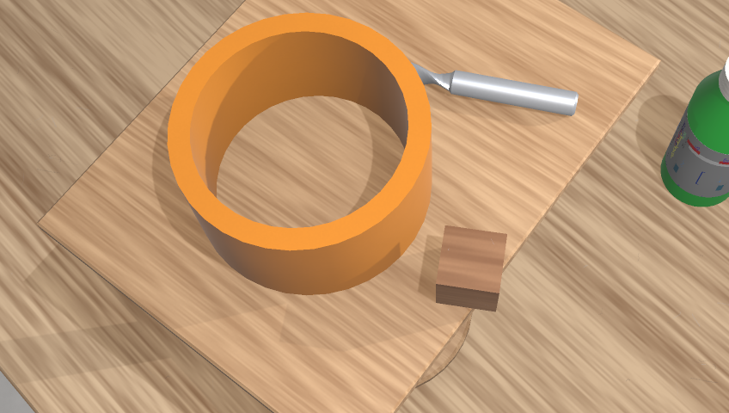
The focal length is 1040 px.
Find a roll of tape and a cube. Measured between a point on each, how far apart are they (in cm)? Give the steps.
Roll of tape: pixel (273, 78), depth ≈ 40.0 cm
Cube: pixel (470, 268), depth ≈ 36.2 cm
Difference across the image ≈ 10.1 cm
Depth difference = 40.0 - 36.2 = 3.8 cm
Straight-line distance = √(difference across the image² + depth difference²) = √(10.1² + 3.8²) = 10.8 cm
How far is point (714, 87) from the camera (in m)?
0.536
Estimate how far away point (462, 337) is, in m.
0.590
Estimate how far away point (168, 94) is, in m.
0.422
